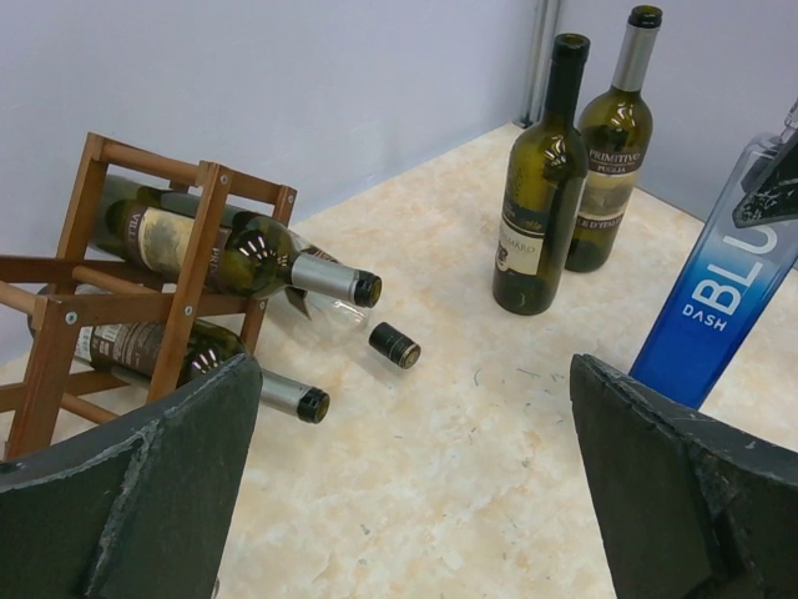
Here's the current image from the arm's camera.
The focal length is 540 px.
Seen from the wrist camera, if the arm fetches the green wine bottle near 141,231 and brings it back to the gripper's starting point, is the trip out a move to the left?
Answer: yes
If a flashlight at the black cap near 387,340 were aimed straight at the green wine bottle near 141,231, which way across the photo would its beam point, left or right?
Answer: left
Rotating the picture 90 degrees counterclockwise, which would sit farther left, the black cap near 387,340 or the green wine bottle near 141,231?
Answer: the green wine bottle
